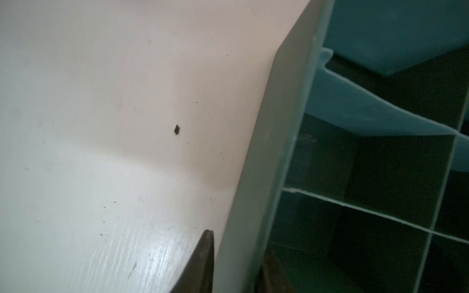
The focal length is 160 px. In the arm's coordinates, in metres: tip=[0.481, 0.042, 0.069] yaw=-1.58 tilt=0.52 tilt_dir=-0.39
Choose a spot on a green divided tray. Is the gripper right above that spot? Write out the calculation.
Green divided tray: at (354, 180)
Spot straight below the gripper: (232, 240)
Offset right in the picture ≈ 0.129 m
Offset up in the picture ≈ 0.019 m
Picture right, in the arm's axes = (cos(yaw), sin(yaw)) = (cos(-1.58), sin(-1.58)) = (-0.009, -1.000)
Picture up, in the arm's axes = (-sin(yaw), cos(yaw)) = (1.000, -0.009)
Move = offset right * picture right + offset up * picture up = 0.129 * (-0.009, -1.000) + 0.019 * (1.000, -0.009) = (0.018, -0.129) m
New position = tip + move = (0.481, 0.042) + (0.018, -0.129) = (0.499, -0.087) m
Length of the move = sqrt(0.018^2 + (-0.129)^2) = 0.130 m
Lined up (within 0.02 m)? 0.130 >= 0.02, so no
